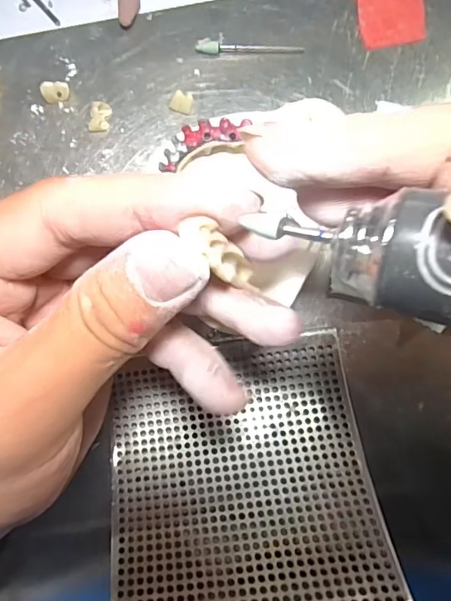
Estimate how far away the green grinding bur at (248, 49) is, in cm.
21.0
